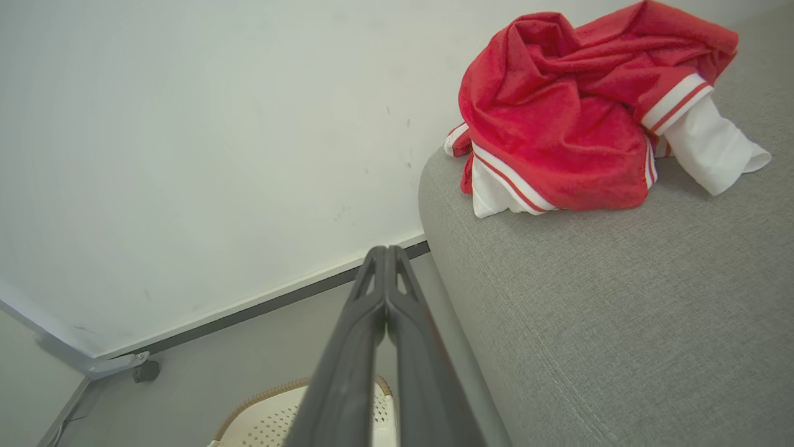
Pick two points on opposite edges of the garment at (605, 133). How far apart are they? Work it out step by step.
Physical size ≈ 15.1 cm
Opposite edges: (592, 22), (614, 208)
Apparent size = √((614 - 592)² + (208 - 22)²) = 187 px
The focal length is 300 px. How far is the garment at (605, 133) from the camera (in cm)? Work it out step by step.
Distance = focal length × physical size / apparent size = 300 × 15.1 / 187 = 24.2 cm
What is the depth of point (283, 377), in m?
0.70
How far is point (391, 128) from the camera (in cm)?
62.9
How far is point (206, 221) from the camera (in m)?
0.71
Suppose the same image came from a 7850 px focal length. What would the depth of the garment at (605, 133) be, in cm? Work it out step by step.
Distance = focal length × physical size / apparent size = 7850 × 15.1 / 187 = 633.9 cm
